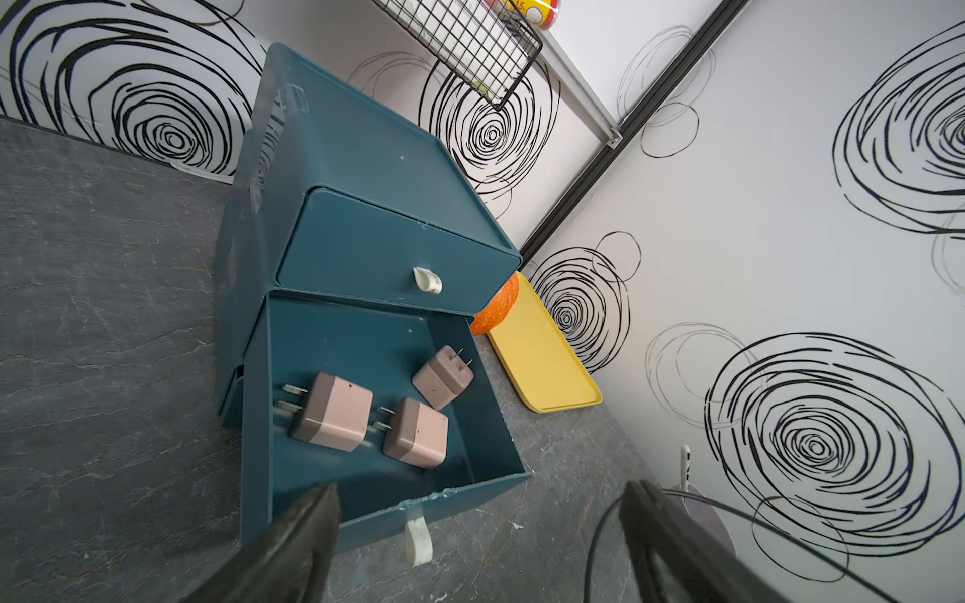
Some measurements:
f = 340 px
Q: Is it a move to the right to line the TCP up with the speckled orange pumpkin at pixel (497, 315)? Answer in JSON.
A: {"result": true}
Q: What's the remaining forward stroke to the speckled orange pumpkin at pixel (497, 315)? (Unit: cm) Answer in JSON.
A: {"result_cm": 39.7}
